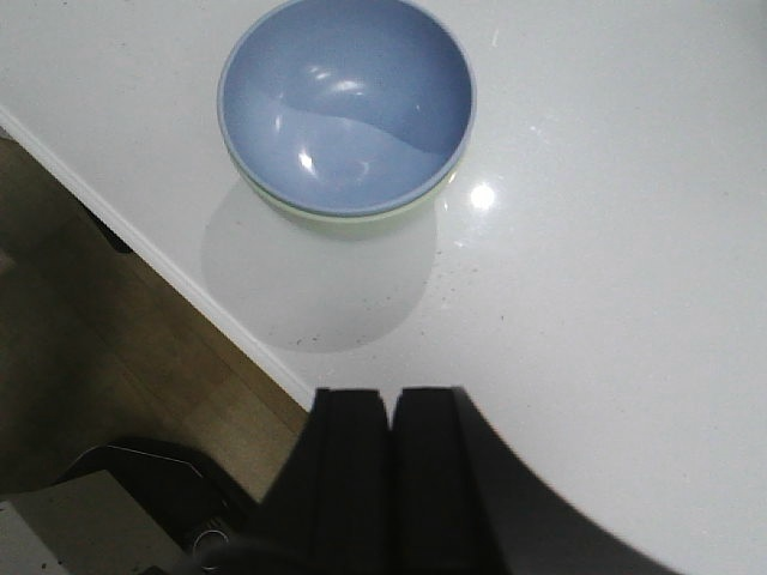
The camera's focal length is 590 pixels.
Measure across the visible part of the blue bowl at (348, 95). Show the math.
Physical span ≈ 13.2 cm
Edges: (218, 109), (473, 109)
Apparent span = 473 − 218 = 255 px
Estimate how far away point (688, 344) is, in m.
0.33
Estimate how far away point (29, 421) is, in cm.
109.3
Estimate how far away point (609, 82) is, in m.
0.41
